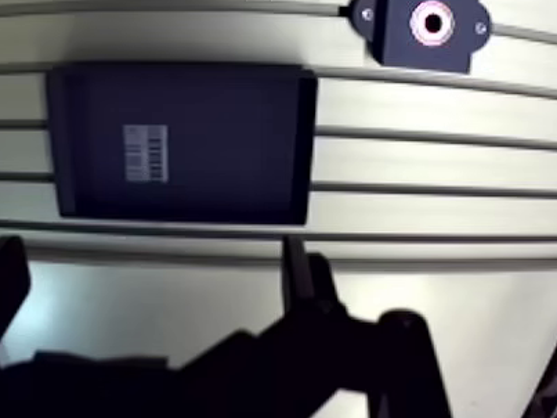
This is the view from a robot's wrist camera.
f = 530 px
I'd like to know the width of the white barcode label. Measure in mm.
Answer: About 35 millimeters across.
